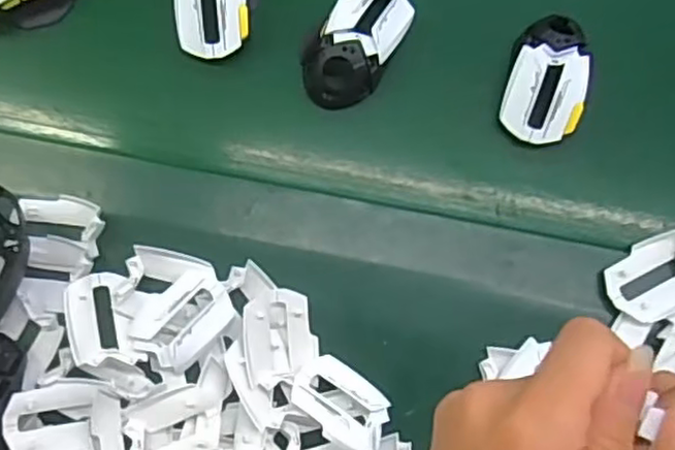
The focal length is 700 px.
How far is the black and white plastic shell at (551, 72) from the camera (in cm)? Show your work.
Edge pixels: (563, 16), (533, 146)
Actual size ≈ 11.3 cm
Size in pixels = sqrt((563 - 533)^2 + (146 - 16)^2) = 133 px
Depth = focal length * actual size / size in pixels = 700 * 11.3 / 133 = 59.5 cm
